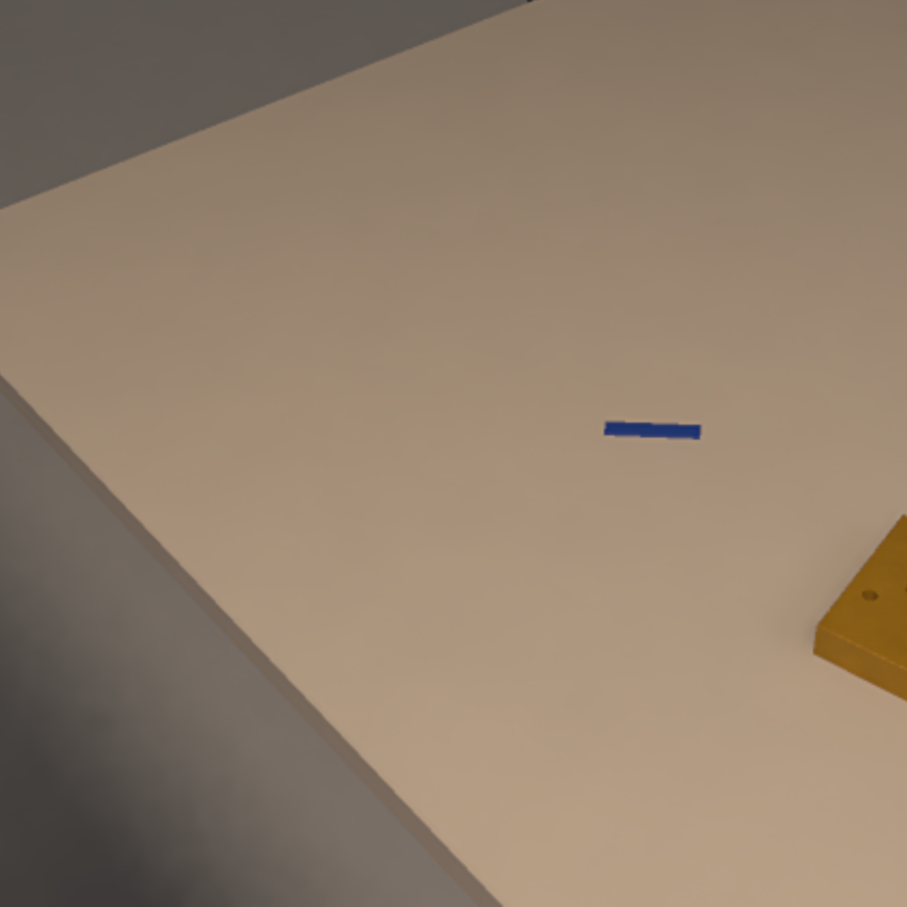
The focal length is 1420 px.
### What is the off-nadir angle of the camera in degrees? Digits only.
48

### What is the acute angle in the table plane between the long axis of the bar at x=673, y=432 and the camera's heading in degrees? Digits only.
77

